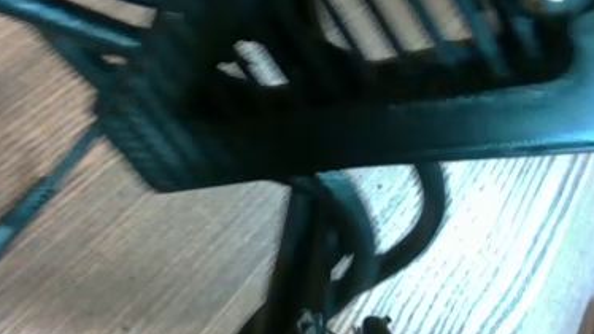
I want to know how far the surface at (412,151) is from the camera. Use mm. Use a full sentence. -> From the lens, the surface at (412,151) is about 67 millimeters away.
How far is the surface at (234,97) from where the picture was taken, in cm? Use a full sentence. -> The surface at (234,97) sits 7.4 centimeters from the camera.
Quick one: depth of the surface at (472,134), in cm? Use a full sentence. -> Measured from the camera, the surface at (472,134) is 6.3 centimeters away.
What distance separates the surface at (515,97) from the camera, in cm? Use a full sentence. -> The surface at (515,97) has a depth from the camera of 5.8 centimeters.
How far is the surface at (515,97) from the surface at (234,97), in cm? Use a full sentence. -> The surface at (234,97) lies at a distance from the surface at (515,97) of about 3.8 centimeters.
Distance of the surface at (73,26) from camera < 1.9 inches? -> No
